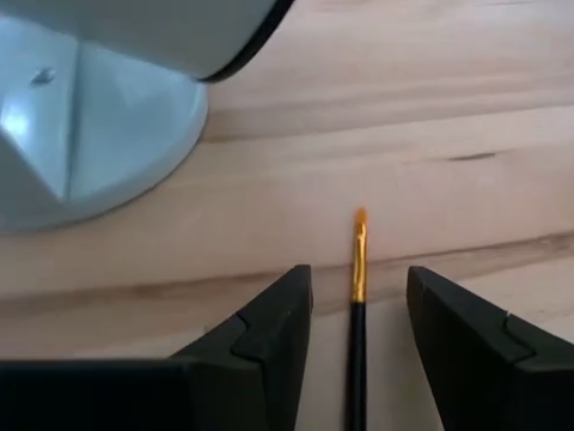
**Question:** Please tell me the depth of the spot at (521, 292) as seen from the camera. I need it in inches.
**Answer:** 4.4 inches.

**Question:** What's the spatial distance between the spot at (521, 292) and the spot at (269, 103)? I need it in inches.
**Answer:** 4.3 inches.

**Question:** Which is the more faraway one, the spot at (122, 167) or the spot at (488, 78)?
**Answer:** The spot at (488, 78).

